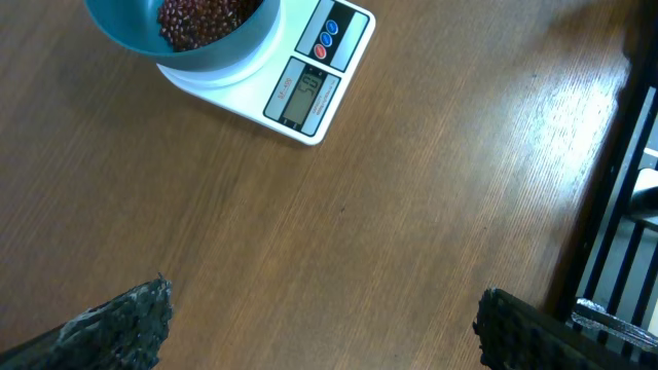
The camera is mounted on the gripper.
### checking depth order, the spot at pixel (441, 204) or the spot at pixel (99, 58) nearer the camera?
the spot at pixel (441, 204)

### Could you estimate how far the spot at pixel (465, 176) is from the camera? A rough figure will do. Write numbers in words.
thirty-two centimetres

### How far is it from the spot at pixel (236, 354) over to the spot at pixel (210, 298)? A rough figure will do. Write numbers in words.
six centimetres

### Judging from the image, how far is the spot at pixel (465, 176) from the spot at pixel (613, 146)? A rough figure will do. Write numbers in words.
fifteen centimetres

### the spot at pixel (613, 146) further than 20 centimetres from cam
yes

